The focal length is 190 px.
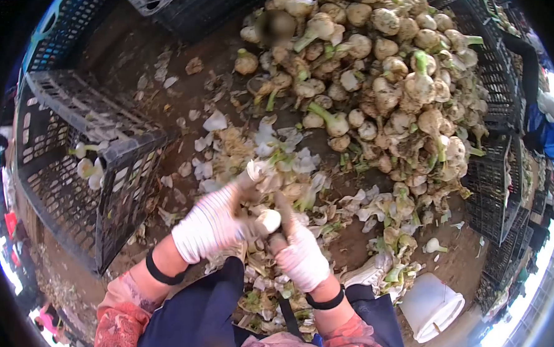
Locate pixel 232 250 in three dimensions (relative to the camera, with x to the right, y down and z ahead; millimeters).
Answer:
(-108, 184, 429)

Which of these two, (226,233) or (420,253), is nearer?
(226,233)

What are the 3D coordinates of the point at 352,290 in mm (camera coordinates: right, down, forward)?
(228, 352, 471)

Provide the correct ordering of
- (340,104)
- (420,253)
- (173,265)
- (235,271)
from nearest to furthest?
(173,265) < (235,271) < (340,104) < (420,253)

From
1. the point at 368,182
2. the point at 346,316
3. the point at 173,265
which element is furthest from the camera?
the point at 368,182

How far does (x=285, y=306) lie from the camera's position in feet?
1.384

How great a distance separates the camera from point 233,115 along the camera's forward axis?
0.431 metres

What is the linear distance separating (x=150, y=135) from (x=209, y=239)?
0.745 ft

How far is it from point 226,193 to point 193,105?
0.920 feet

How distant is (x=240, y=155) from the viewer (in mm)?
424

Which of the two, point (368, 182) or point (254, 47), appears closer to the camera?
point (254, 47)

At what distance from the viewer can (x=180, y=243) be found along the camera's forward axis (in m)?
0.228

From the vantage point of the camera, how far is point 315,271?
25.3 cm

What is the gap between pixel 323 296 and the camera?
25.5 centimetres

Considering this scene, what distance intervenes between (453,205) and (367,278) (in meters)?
0.478

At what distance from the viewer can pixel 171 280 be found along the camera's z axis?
0.240 m

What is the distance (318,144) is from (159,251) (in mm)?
405

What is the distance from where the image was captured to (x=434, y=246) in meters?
0.488

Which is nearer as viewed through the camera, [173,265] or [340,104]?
[173,265]

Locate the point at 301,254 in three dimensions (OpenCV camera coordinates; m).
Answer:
(0.034, 0.117, 0.257)

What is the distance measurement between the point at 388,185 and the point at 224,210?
0.460 m

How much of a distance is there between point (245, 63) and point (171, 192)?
0.385 meters

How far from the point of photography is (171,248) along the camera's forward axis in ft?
0.752
